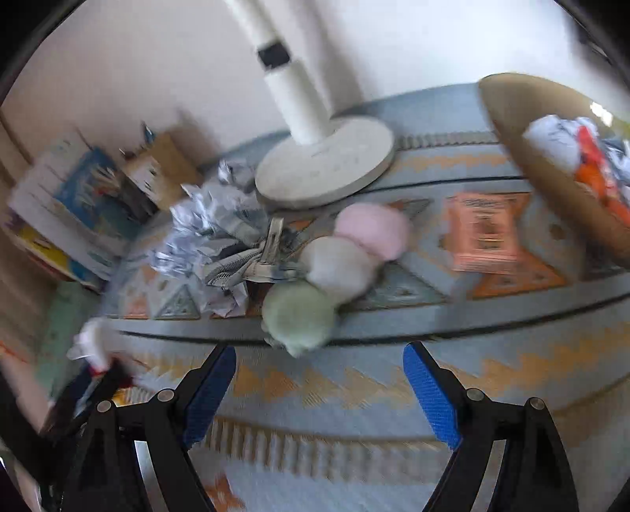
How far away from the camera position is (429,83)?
0.670ft

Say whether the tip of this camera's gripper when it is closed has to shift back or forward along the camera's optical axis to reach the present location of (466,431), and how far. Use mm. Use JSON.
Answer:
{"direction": "back", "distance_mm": 79}

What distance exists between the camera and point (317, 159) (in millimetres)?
238

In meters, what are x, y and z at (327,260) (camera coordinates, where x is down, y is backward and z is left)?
(-0.011, -0.151, -0.006)

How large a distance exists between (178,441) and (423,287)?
0.504 feet

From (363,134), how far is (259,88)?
0.15 metres

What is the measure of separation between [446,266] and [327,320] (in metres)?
0.09

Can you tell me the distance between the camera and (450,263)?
0.15 metres

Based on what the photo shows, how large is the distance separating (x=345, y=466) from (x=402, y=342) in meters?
0.08

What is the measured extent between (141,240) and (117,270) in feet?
0.30

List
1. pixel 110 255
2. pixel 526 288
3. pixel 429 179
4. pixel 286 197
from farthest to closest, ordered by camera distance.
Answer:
pixel 110 255 → pixel 286 197 → pixel 429 179 → pixel 526 288

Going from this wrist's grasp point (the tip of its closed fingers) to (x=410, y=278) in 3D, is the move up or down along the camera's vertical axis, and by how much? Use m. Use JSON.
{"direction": "up", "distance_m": 0.036}

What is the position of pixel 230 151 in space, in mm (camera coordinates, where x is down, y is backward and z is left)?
(-201, -330, 139)

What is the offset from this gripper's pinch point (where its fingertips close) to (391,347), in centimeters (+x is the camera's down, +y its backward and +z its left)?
(0.6, -1.0, -4.4)

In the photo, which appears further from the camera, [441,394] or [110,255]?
[110,255]

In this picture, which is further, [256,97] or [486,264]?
[256,97]

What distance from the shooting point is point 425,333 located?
5.32 inches

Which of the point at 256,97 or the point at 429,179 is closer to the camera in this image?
the point at 429,179

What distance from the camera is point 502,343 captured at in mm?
112

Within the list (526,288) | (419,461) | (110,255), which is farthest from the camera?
(110,255)

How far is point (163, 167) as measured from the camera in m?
0.28

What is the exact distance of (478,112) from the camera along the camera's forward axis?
0.20 metres

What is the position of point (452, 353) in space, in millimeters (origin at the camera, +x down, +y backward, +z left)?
(44, -123, -80)

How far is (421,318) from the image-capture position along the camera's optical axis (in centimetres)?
14.1

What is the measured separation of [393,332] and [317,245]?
0.07 metres

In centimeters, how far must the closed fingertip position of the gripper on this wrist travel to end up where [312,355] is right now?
3.0

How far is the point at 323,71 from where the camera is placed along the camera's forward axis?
213mm
